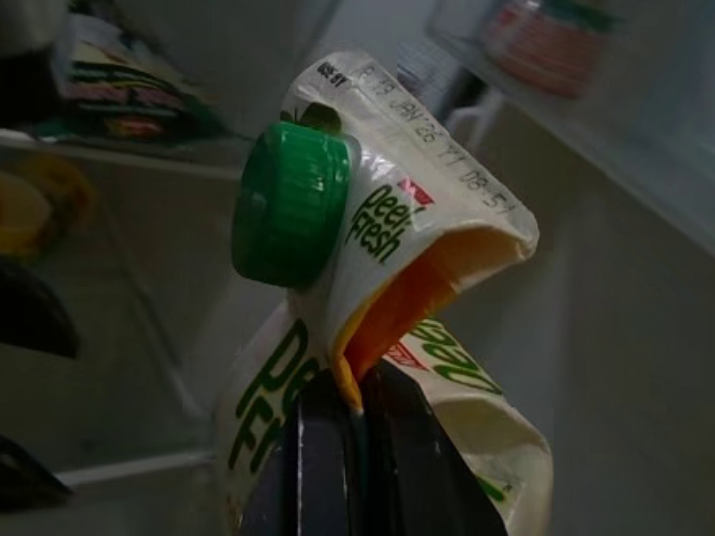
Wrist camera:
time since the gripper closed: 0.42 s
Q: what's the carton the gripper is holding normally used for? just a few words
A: holding a drink like juice
Q: How far back is the spot at column 696, row 114 relative to the spot at column 484, row 398, as seen by the camera?
A: 14.0 cm more distance.
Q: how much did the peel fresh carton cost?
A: i can't tell what it cost from the photo.
Q: Say which is more distant from the camera: the spot at column 54, row 240 or the juice pouch seen at column 383, row 310.
A: The spot at column 54, row 240 is the more distant one.
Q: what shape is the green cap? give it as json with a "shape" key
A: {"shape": "cylinder"}
Q: Give an estimate of the distance between the spot at column 583, row 372 and the juice pouch seen at column 383, row 310.
A: approx 20.8 cm
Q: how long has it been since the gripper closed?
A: it's been 0.42 s since the gripper closed.
